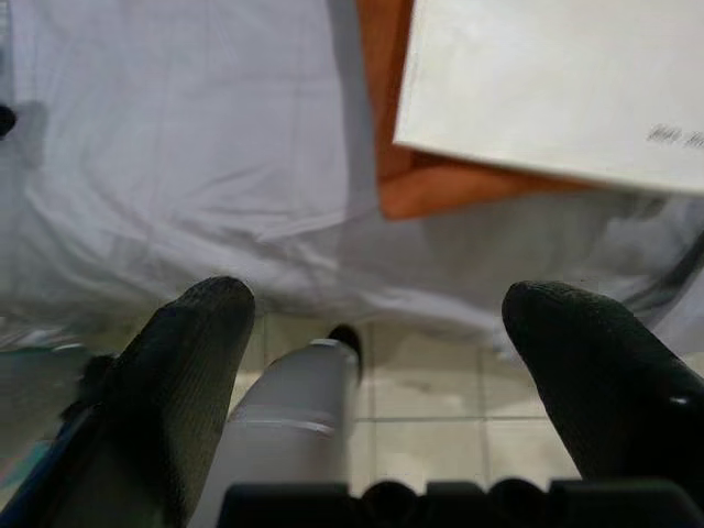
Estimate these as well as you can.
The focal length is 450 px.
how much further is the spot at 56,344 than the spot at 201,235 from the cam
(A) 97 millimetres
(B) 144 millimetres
(B)
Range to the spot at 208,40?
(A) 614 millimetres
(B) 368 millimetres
(B)
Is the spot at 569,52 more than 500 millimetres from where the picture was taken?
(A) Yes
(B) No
(B)
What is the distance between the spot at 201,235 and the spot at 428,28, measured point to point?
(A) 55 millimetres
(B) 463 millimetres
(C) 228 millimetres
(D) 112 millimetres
(C)
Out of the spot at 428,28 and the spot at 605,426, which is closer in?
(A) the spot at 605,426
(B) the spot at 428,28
(A)
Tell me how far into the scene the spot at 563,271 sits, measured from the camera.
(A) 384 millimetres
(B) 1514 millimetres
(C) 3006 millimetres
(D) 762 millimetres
(A)
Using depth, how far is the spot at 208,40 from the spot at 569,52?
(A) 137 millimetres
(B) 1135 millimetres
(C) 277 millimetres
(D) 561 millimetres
(C)
